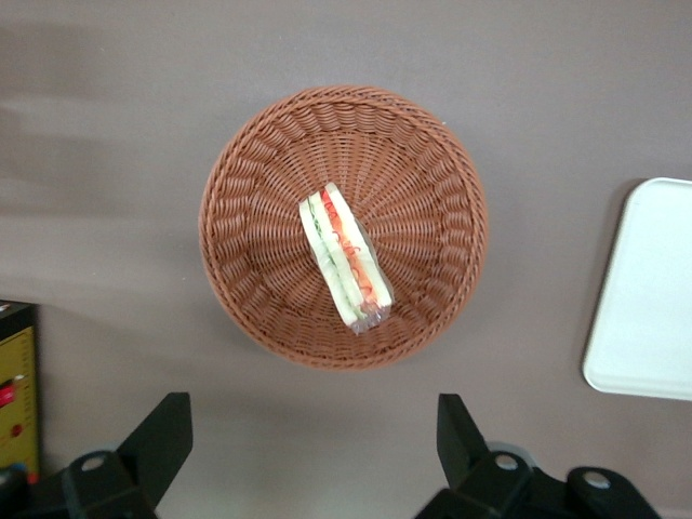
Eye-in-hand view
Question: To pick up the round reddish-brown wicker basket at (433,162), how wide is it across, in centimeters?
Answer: It measures about 29.0 cm.

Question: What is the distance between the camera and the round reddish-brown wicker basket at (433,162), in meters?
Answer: Around 0.434 m.

